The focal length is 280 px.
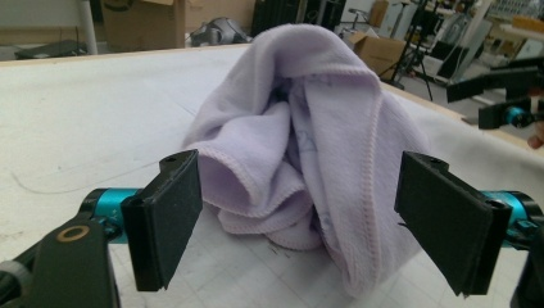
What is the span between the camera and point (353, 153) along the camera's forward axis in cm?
14.2

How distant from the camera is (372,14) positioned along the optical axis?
169.04 inches

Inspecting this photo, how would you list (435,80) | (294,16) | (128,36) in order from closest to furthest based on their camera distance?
(128,36)
(435,80)
(294,16)

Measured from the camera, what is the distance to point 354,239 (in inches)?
5.18

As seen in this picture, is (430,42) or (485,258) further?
(430,42)

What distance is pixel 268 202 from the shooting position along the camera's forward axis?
0.509 feet

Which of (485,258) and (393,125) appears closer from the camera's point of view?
(485,258)

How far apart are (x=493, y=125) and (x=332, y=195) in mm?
222

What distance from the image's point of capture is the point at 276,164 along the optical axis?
0.15 metres

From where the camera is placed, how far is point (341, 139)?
0.15 m

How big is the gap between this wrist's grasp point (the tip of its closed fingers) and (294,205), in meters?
0.06

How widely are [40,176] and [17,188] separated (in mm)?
13

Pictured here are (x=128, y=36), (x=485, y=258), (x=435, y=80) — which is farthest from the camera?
(x=435, y=80)

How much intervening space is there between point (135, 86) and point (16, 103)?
4.10 inches

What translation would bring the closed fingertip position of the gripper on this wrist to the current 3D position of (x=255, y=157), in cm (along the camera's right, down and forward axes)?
(-1.8, -0.6, 3.1)

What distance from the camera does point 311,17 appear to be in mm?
3617

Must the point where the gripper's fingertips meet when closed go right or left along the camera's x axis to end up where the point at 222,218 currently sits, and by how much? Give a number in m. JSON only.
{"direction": "left", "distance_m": 0.039}

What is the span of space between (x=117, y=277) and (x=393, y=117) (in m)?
0.17

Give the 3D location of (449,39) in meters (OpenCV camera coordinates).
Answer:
(1.876, -1.215, 2.920)

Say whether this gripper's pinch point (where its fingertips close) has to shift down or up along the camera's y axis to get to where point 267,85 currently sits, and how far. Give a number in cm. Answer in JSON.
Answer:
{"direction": "up", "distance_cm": 5.1}

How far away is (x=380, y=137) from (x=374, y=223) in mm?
48

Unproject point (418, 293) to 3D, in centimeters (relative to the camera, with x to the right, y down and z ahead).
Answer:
(8.6, 8.2, 16.2)

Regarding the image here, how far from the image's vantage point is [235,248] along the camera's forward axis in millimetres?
165

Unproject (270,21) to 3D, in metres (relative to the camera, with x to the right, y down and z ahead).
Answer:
(-0.024, -1.431, 2.990)

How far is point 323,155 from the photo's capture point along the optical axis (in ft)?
0.48

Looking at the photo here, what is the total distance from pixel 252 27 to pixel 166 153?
10.479 feet

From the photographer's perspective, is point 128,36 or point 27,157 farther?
point 128,36
